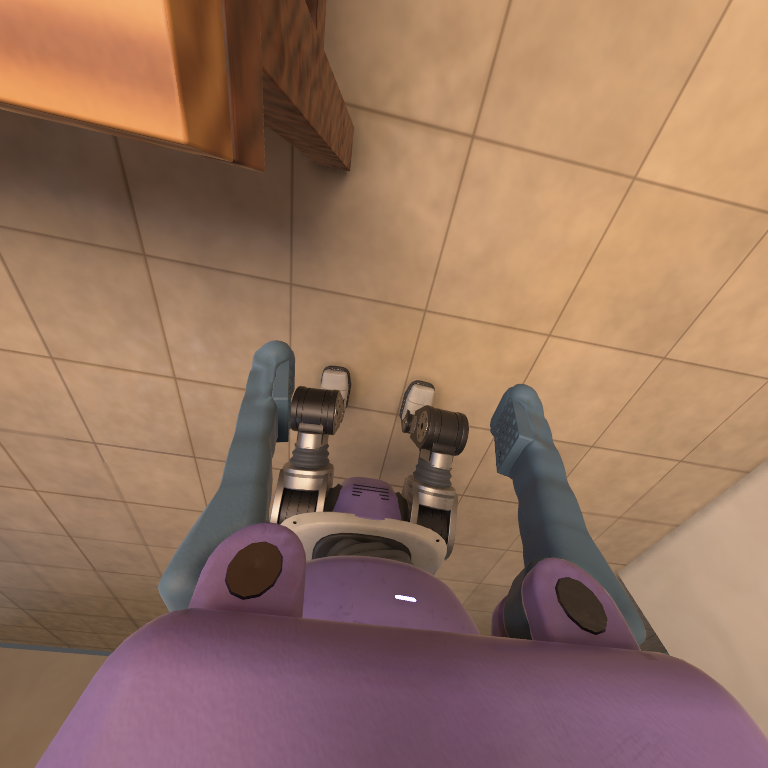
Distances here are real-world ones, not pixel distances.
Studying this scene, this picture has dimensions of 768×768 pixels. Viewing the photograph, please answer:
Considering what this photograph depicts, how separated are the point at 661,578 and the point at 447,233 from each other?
2241mm

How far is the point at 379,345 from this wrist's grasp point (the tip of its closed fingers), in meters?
0.86

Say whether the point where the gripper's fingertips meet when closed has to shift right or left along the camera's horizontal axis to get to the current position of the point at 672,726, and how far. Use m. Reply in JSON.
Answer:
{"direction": "right", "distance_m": 0.028}

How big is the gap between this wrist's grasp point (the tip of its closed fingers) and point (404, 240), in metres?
0.80

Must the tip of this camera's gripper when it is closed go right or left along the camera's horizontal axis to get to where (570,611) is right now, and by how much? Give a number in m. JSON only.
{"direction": "right", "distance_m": 0.029}

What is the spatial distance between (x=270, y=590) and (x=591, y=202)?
1.06m

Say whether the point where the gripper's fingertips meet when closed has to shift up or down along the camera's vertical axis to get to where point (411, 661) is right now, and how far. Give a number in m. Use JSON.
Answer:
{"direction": "down", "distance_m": 0.034}

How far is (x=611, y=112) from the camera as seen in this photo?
0.66m

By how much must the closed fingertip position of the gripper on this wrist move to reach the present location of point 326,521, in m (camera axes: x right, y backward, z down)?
(-0.130, -0.443, 0.292)

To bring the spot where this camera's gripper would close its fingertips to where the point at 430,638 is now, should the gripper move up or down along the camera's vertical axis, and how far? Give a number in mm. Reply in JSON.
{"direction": "down", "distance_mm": 34}

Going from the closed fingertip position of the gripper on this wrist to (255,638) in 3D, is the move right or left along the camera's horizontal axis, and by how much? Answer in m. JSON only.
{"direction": "left", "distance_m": 0.023}

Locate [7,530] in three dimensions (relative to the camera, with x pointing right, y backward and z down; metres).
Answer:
(-2.330, -1.674, 0.907)

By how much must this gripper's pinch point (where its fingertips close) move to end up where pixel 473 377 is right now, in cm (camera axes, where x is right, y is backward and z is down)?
(33.8, -91.0, -2.6)

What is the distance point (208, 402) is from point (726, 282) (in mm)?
1875

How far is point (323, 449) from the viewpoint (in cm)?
69.9

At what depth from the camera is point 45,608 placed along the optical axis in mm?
2298

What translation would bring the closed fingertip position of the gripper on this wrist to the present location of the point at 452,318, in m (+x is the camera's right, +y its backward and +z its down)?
(0.227, -0.791, -0.226)

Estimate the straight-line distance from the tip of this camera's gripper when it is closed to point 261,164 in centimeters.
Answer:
17.4

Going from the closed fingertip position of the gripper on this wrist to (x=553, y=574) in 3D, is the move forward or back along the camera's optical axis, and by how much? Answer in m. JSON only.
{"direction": "back", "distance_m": 0.077}

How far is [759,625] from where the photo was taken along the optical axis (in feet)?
3.88
